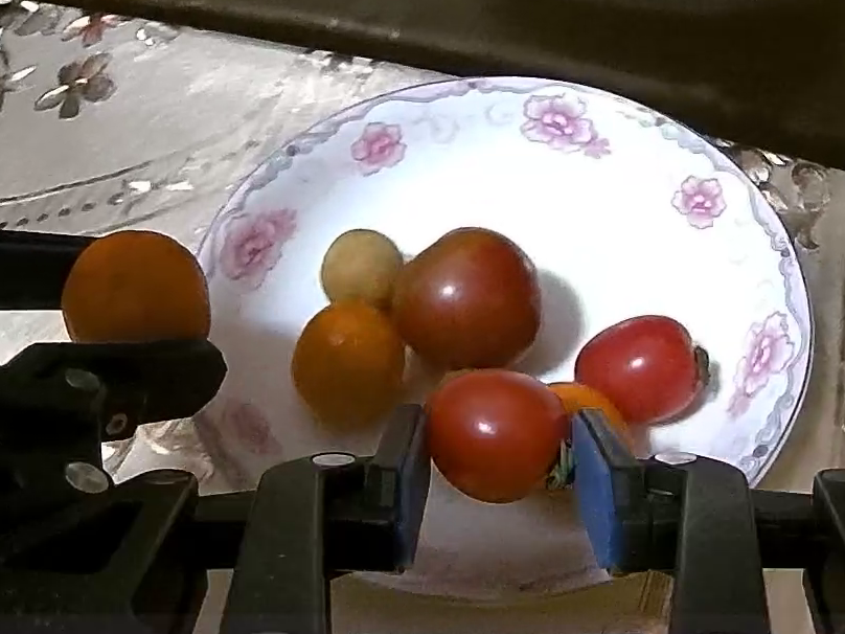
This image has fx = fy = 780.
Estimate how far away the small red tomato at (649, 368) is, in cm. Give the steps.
Actual span ~ 3.1 cm
Endpoints: (602, 331), (692, 402)
Span in pixels = sqrt((692 - 602)**2 + (402 - 331)**2) = 115 px
Distance = focal length * actual span / span in pixels = 780 * 3.1 / 115 = 21.0 cm
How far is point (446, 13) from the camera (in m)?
0.30
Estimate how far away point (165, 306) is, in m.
0.16
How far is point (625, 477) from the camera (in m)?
0.10
